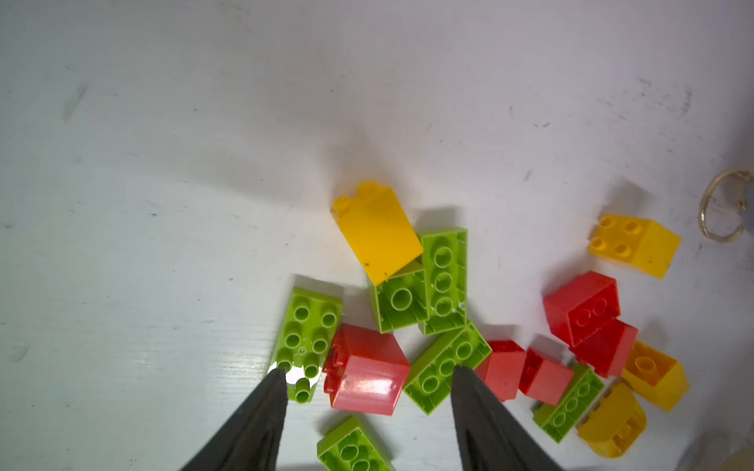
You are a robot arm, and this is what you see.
Pulling a string tight with the long green brick at pixel (312, 313) as the anchor and the red lego at pixel (582, 306) as the far end, which way does it stretch in the image, left or right? -> Right.
Should the camera pan right to bring the red lego at pixel (582, 306) to the centre of the shot? -> Yes.
